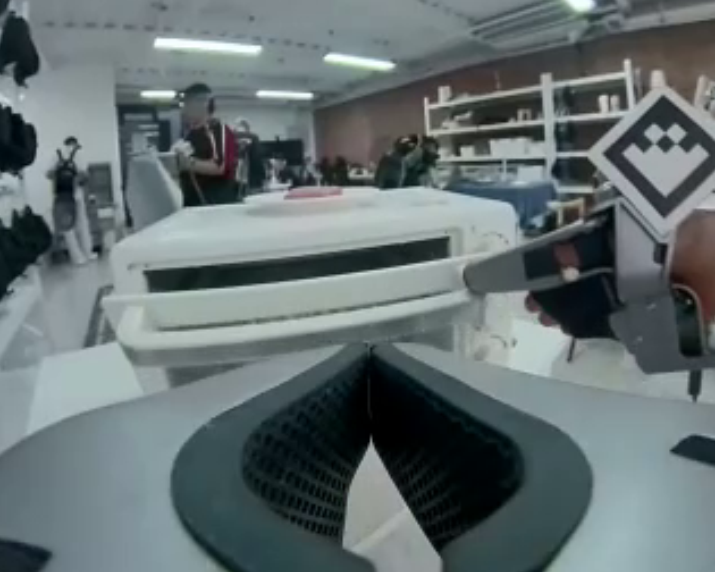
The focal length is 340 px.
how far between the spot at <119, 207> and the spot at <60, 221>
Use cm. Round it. ~109 cm
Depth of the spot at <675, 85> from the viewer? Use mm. ~2541 mm
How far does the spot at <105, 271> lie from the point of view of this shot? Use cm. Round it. ~365 cm
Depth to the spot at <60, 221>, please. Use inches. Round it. ~141 in
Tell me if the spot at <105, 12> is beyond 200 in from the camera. nope
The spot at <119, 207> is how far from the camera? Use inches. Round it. ~180 in
